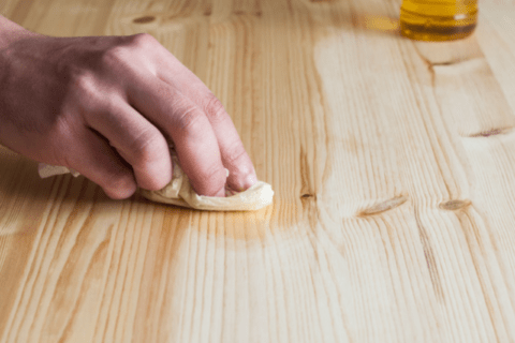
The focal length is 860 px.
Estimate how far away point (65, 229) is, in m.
0.467
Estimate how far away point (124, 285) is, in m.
0.434
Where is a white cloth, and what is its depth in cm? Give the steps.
Position in the image: (188, 194)
Endpoints: (38, 170), (269, 203)
Size in pixels = sqrt((269 - 38)**2 + (203 - 170)**2) = 233 px
True size ~ 13.0 cm
Distance = focal length * true size / size in pixels = 860 * 13.0 / 233 = 48.0 cm
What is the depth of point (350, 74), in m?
0.604
